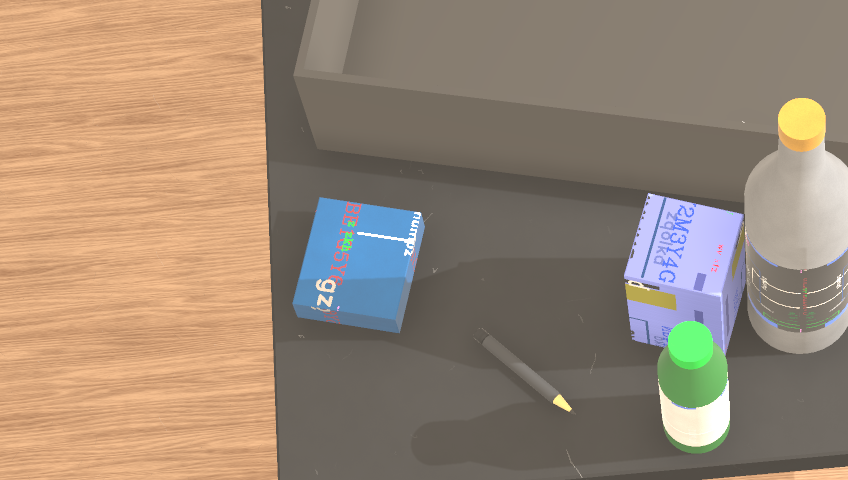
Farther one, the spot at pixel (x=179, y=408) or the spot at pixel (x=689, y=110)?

Probably the spot at pixel (x=179, y=408).

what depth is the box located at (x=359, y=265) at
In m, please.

Estimated at 2.13 m.

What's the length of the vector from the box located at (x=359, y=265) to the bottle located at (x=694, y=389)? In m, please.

Around 0.30 m, point to point.

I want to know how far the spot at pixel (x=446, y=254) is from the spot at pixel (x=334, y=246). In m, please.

approx 0.09 m

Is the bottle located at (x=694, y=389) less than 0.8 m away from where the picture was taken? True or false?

false

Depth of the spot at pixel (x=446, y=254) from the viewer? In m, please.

2.15 m, roughly.

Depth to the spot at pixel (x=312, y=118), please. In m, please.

The camera is 2.16 m from the spot at pixel (x=312, y=118).

